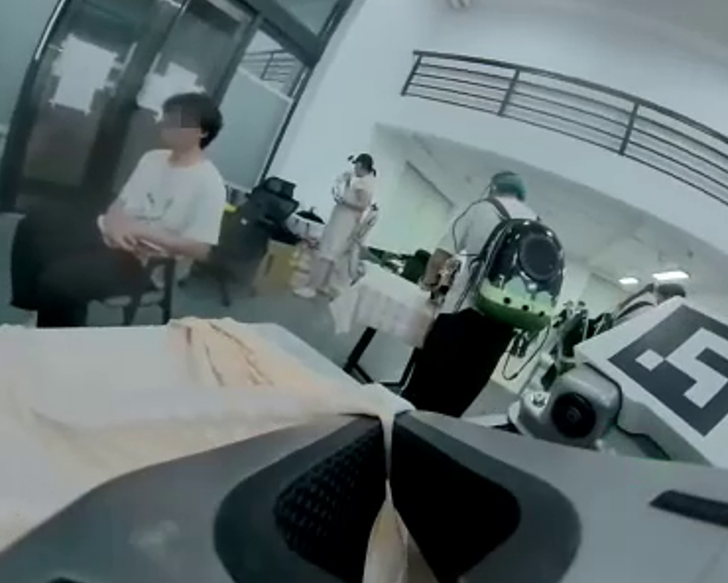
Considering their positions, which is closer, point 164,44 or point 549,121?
point 164,44

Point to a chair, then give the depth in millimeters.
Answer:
(168, 268), 1047 millimeters

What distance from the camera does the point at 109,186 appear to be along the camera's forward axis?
2.087 metres

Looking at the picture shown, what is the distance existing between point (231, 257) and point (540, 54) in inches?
165.23

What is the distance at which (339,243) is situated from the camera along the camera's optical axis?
3181mm

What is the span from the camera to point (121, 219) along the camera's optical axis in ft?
3.207

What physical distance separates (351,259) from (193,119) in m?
2.430

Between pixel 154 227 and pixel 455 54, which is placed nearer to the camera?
pixel 154 227

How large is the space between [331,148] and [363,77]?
39.62 inches

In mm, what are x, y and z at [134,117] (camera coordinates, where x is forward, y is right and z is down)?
(1955, -1985, -1439)

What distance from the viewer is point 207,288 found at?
7.315 ft

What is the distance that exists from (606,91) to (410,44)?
104.34 inches

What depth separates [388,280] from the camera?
180.1 centimetres

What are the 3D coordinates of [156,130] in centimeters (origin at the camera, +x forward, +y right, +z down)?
(215.5, -187.9, -139.2)

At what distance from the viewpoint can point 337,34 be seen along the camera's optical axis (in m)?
2.753

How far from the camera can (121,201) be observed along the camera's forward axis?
1.049m

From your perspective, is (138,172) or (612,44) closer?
(138,172)

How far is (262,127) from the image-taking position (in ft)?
9.685

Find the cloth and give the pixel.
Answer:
(404, 580)
